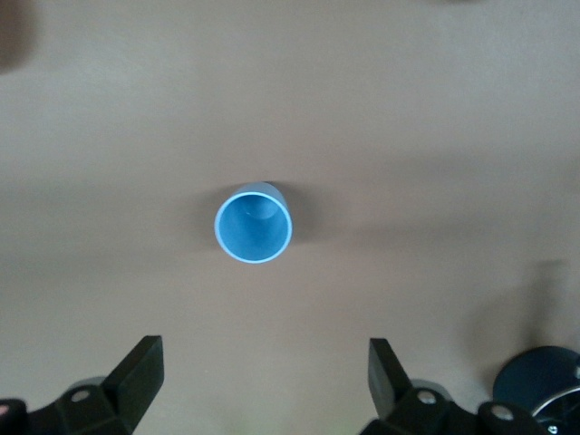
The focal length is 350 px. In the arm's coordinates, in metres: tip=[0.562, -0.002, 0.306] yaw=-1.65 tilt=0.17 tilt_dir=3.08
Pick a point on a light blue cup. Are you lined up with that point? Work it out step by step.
Light blue cup: at (252, 227)
Spot straight below the gripper: (280, 197)
Error right in the image: about -0.037 m
Error up in the image: about -0.033 m
Image right, in the arm's axes = (cos(yaw), sin(yaw)) = (cos(-1.65), sin(-1.65)) = (-0.079, -0.997)
Image up, in the arm's axes = (-sin(yaw), cos(yaw)) = (0.997, -0.079)
Move = error right * image right + error up * image up = -0.037 * (-0.079, -0.997) + (-0.033) * (0.997, -0.079) = (-0.030, 0.039) m
Target = tip + move = (0.562, -0.002) + (-0.030, 0.039) = (0.532, 0.037) m
Length of the move = sqrt((-0.030)^2 + 0.039^2) = 0.049 m
Lined up (within 0.02 m)? 0.049 >= 0.02, so no
